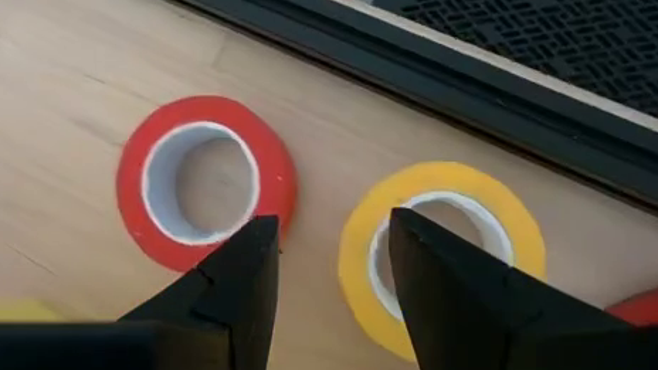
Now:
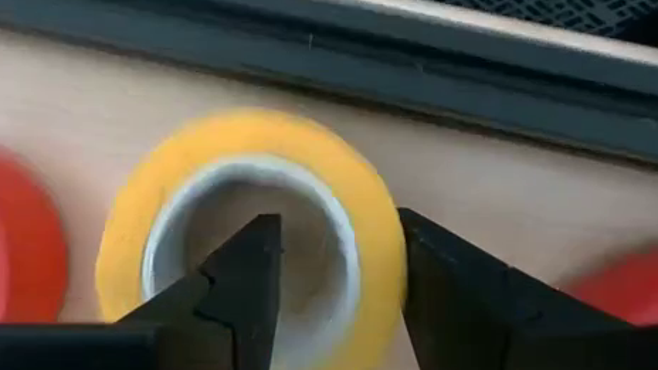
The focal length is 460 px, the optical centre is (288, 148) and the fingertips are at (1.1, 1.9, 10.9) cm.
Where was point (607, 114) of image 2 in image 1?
out of view
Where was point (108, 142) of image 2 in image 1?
[342, 143]
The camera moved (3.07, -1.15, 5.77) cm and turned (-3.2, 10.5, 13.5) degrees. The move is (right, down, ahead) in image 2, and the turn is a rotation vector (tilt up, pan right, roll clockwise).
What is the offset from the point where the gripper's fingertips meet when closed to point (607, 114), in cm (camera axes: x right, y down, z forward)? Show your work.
Match in image 1: out of view, so can't triangulate
Depth by eye ≈ 9.5 cm
Right of the camera = (x − centre x) × depth / focal length = (607 − 288) × 9.5 / 460 = 6.6 cm
Down from the camera = (y − centre y) × depth / focal length = (114 − 148) × 9.5 / 460 = -0.7 cm
From the fingertips = (right, down, depth) − fingertips = (6.6, -0.7, 9.5) − (1.1, 1.9, 10.9) = (5.5, -2.6, -1.4) cm
If I closed now, would that point be between the fingertips? no
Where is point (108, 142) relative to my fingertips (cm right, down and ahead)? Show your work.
Match in image 1: (342, 143)
Lens distortion: small
Corrected for the turn = (342, 143) rotated by (3.2, -10.5, -13.5) degrees = (253, 115)
Disparity in x = 253 − 108 = 145 px
Pixels from centre = 253 − 288 = -35 px
Depth = (focal length × move right − pixels from centre × move ahead) / disparity = (460 × 3.07 − (-35) × 5.77) / 145 = (1412.2 − (-201.95)) / 145 = 1614.15 / 145 = 11.1 cm
Right of the camera = (x − centre x) × depth / focal length = (108 − 288) × 11.1 / 460 = -4.3 cm
Down from the camera = (y − centre y) × depth / focal length = (142 − 148) × 11.1 / 460 = -0.1 cm
From the fingertips = (right, down, depth) − fingertips = (-4.3, -0.1, 11.1) − (1.1, 1.9, 10.9) = (-5.4, -2.0, 0.2) cm
If I closed now, would that point be between the fingertips? no
